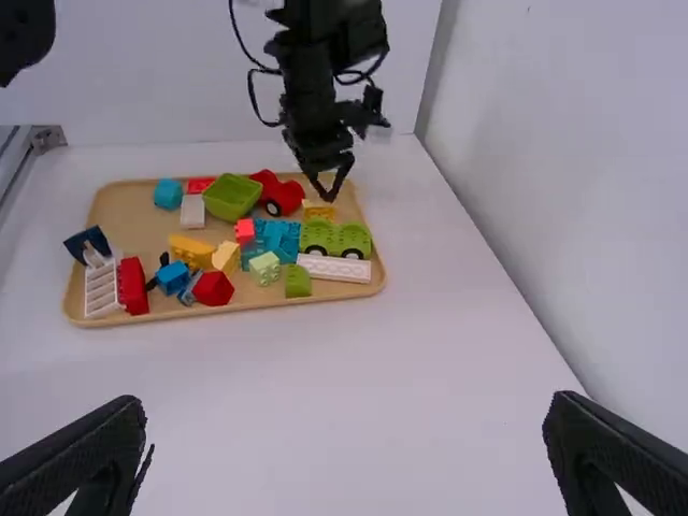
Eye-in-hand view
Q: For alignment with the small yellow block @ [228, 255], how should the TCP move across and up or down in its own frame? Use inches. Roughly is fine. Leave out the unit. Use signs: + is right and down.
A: -6, 6
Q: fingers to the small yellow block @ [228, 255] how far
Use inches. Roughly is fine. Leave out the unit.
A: 17
